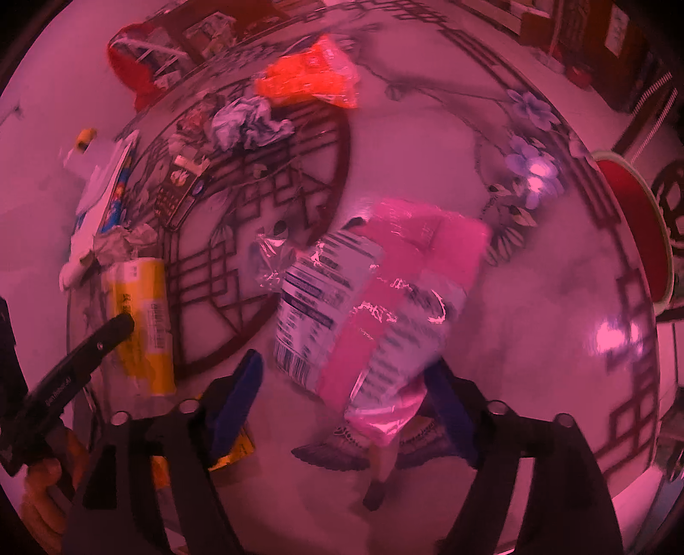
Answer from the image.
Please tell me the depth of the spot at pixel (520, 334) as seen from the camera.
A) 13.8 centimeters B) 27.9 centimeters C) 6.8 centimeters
A)
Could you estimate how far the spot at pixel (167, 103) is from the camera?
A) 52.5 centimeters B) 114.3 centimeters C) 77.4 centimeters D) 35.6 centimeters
D)
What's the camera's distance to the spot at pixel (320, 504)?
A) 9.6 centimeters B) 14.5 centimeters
B)
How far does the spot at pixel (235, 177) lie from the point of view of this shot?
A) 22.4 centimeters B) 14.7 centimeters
A)
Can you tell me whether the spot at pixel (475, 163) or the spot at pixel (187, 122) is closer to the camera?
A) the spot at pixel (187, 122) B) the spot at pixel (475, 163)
B)
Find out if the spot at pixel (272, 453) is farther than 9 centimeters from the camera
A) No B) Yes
B)
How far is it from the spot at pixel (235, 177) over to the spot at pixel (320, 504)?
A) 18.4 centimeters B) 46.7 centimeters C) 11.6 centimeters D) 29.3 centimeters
D)
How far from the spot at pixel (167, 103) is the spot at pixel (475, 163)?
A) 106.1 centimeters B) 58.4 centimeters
B)
